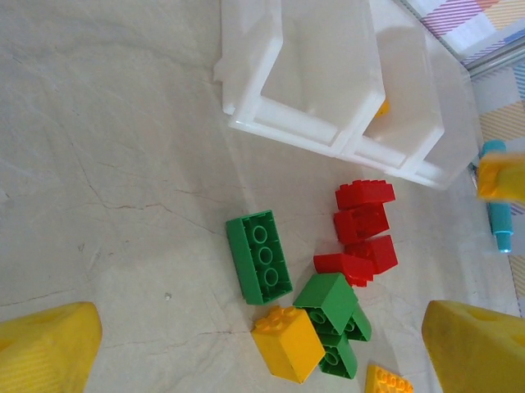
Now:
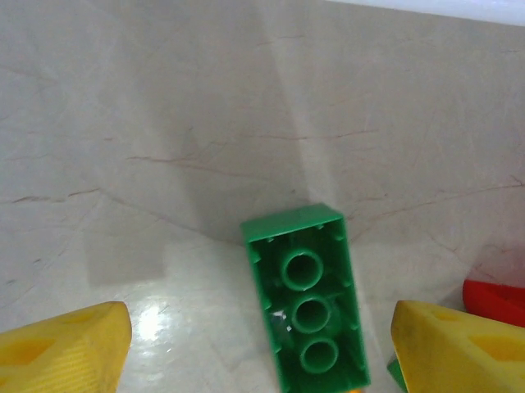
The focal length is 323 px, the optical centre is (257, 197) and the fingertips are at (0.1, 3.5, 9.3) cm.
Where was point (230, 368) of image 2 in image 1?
[223, 308]
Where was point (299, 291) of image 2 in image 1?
[259, 243]
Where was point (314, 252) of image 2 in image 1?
[262, 226]
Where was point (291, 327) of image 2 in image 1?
[259, 261]
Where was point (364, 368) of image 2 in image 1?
[289, 282]
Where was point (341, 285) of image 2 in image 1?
[274, 240]
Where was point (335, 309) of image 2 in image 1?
[274, 252]
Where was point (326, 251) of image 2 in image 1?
[266, 226]
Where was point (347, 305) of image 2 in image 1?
[277, 250]
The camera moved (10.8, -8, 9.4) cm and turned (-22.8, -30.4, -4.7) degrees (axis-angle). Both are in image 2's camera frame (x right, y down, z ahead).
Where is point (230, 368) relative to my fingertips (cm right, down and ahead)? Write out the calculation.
Match in image 1: (223, 308)
Lens distortion: small
With the camera's turn undone = (223, 308) rotated by (22.8, 30.4, 4.7) degrees = (398, 180)
Parallax in y = 180 - 368 = -188 px
Pixels from centre = 180 - 197 = -17 px
Depth = (focal length * move down - pixels from centre * move ahead) / parallax = (323 * (-8) - (-17) * 9.4) / (-188) = (-2584 - (-159.8)) / (-188) = -2424.2 / (-188) = 12.9 cm
Right of the camera = (x - centre x) * depth / focal length = (230 - 257) * 12.9 / 323 = -1.1 cm
Down from the camera = (y - centre y) * depth / focal length = (368 - 197) * 12.9 / 323 = 6.8 cm
Offset = (right, down, depth) - fingertips = (-1.1, 6.8, 12.9) - (0.1, 3.5, 9.3) = (-1.2, 3.3, 3.6) cm
Between the fingers? no
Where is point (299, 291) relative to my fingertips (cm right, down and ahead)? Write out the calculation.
Match in image 1: (259, 243)
Lens distortion: small
With the camera's turn undone = (259, 243) rotated by (22.8, 30.4, 4.7) degrees = (456, 114)
Parallax in y = 114 - 291 = -177 px
Pixels from centre = 114 - 197 = -83 px
Depth = (focal length * move down - pixels from centre * move ahead) / parallax = (323 * (-8) - (-83) * 9.4) / (-177) = (-2584 - (-780.2)) / (-177) = -1803.8 / (-177) = 10.2 cm
Right of the camera = (x - centre x) * depth / focal length = (299 - 257) * 10.2 / 323 = 1.3 cm
Down from the camera = (y - centre y) * depth / focal length = (291 - 197) * 10.2 / 323 = 3.0 cm
Offset = (right, down, depth) - fingertips = (1.3, 3.0, 10.2) - (0.1, 3.5, 9.3) = (1.2, -0.5, 0.9) cm
Between the fingers? maybe
